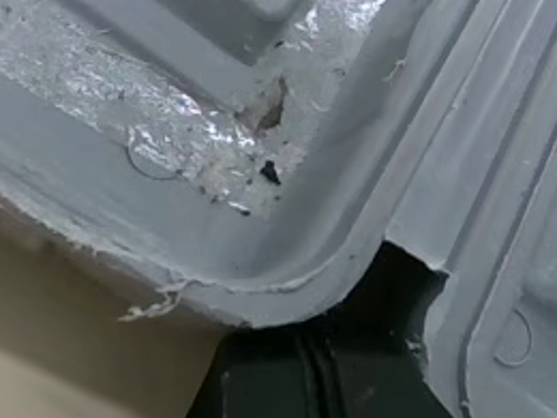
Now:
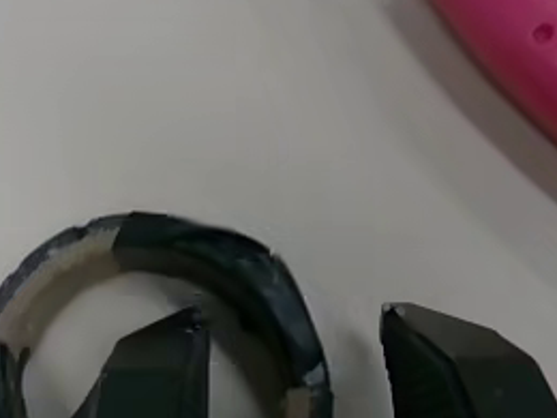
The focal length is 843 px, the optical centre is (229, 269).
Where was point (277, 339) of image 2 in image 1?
moved
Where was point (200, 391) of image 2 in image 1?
on the gripper
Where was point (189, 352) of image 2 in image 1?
on the gripper
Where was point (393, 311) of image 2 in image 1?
on the gripper
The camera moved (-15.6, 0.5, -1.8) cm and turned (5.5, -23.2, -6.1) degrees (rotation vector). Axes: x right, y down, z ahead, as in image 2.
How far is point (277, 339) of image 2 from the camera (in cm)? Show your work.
Match in image 1: it moved, so can't triangulate
Estimated depth ≈ 9.6 cm
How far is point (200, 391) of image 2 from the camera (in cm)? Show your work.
Match in image 1: it moves with the camera, so can't triangulate
Estimated depth ≈ 8.7 cm
